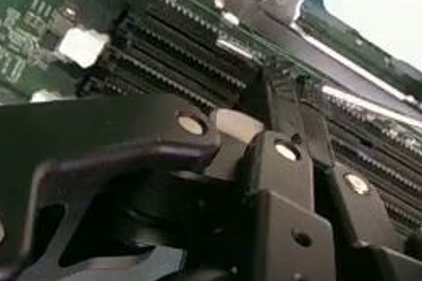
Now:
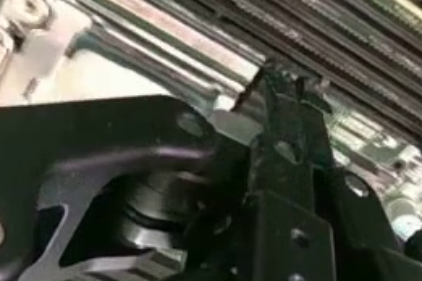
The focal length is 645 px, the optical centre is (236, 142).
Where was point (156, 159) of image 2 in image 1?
on the gripper
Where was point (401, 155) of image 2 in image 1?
out of view
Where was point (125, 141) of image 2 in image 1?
on the gripper
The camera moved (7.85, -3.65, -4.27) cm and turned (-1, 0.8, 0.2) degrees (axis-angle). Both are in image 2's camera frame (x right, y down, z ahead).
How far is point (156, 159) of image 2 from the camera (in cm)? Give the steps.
Match in image 1: it moves with the camera, so can't triangulate
Estimated depth ≈ 10.1 cm
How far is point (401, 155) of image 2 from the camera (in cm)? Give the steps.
Match in image 1: out of view, so can't triangulate
Estimated depth ≈ 19.2 cm
